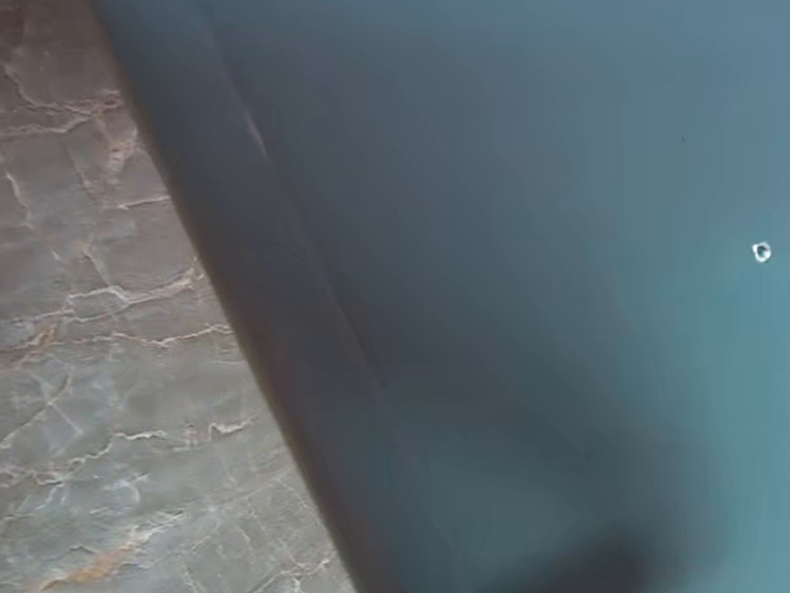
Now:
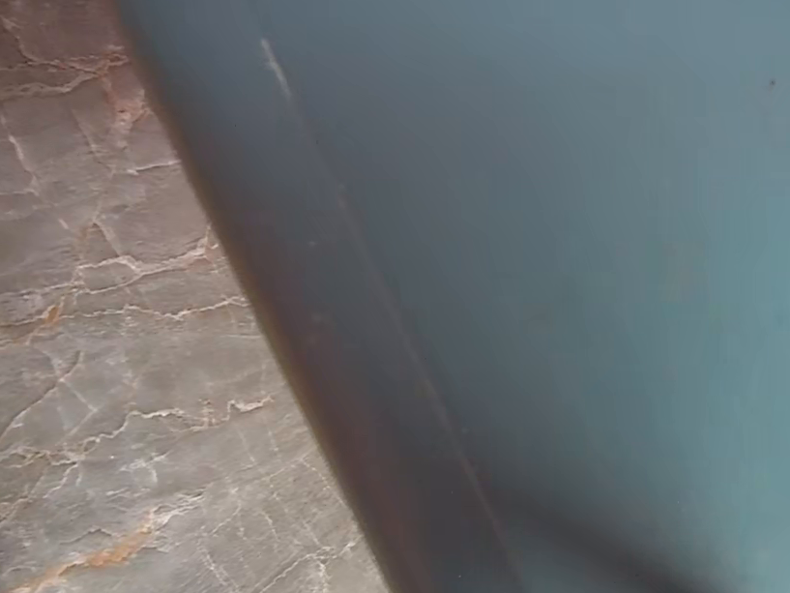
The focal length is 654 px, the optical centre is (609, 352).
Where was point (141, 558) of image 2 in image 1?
[122, 574]
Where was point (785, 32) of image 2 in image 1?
[699, 98]
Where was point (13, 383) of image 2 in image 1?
[2, 406]
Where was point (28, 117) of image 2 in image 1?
[25, 156]
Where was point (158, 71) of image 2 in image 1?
[167, 138]
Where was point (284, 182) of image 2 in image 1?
[267, 226]
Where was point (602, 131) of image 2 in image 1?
[537, 182]
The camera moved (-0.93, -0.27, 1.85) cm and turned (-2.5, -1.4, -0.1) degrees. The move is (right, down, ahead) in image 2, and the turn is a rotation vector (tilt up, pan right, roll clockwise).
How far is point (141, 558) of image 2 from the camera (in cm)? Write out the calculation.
In image 1: (122, 574)
Lens distortion: small, but non-square pixels can throw off triangulation
Estimated depth ≈ 25.2 cm
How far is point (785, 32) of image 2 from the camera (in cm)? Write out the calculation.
In image 1: (699, 98)
Lens distortion: small, but non-square pixels can throw off triangulation
Estimated depth ≈ 11.7 cm
